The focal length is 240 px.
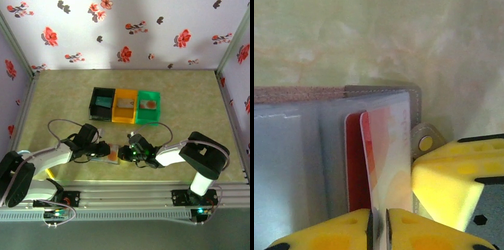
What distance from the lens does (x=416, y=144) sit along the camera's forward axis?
0.134m

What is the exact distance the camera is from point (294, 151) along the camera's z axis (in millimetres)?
93

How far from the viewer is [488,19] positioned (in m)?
0.174

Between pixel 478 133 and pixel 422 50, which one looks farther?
pixel 478 133

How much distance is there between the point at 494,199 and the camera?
0.103m

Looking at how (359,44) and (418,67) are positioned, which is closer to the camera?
(359,44)

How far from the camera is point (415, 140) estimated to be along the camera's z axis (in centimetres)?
13.4

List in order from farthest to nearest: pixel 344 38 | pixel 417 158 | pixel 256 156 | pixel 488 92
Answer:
1. pixel 488 92
2. pixel 417 158
3. pixel 344 38
4. pixel 256 156

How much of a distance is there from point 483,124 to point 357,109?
5.04 inches

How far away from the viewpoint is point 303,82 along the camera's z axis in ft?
0.335

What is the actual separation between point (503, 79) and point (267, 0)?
0.596 feet

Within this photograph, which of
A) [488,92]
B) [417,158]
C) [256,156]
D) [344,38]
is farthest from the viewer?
[488,92]

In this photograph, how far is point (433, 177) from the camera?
0.390 ft

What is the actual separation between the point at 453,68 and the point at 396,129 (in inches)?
2.85

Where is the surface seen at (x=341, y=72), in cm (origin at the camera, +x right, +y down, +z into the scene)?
(-1.7, -2.5, 11.2)

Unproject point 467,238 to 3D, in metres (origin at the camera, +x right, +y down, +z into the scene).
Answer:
(0.024, 0.031, 0.064)

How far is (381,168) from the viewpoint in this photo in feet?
0.336

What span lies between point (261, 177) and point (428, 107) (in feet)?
0.336

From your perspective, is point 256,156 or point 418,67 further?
point 418,67

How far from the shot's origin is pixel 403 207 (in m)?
0.123

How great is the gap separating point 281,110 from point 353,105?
0.094 ft

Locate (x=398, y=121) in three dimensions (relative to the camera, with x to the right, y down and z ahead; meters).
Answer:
(0.010, -0.002, 0.116)
